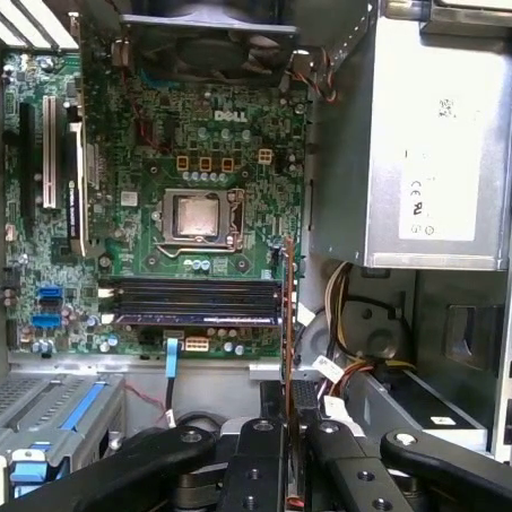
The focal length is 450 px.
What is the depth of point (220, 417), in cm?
40.9
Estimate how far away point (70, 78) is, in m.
0.355
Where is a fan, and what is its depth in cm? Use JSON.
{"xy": [206, 42], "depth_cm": 24.9}
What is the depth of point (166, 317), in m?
0.364
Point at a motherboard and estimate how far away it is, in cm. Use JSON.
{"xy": [155, 197], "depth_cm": 36.9}
